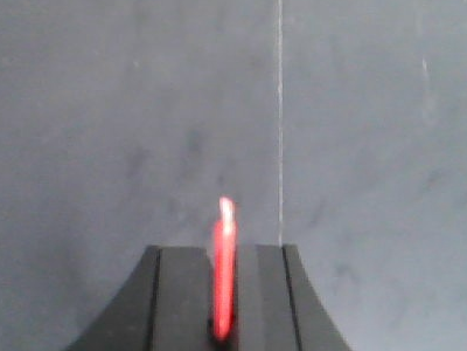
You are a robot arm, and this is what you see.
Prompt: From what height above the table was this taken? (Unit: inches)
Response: It's 8.2 inches up.

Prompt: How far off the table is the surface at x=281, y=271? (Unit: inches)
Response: Its height is 4.4 inches.

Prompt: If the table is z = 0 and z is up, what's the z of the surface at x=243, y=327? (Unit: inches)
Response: Its height is 4.9 inches.

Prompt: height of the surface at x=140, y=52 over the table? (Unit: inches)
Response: Its height is 0.0 inches.

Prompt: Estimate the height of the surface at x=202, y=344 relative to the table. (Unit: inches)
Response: Its height is 4.8 inches.

